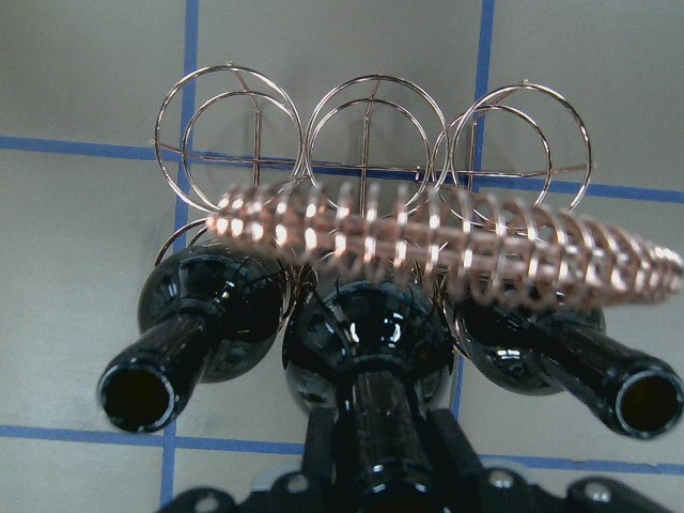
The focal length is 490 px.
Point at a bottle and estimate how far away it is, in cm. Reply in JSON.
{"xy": [212, 299], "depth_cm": 22.6}
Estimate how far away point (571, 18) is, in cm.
39.9
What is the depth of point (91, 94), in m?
0.391
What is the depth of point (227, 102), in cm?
39.4
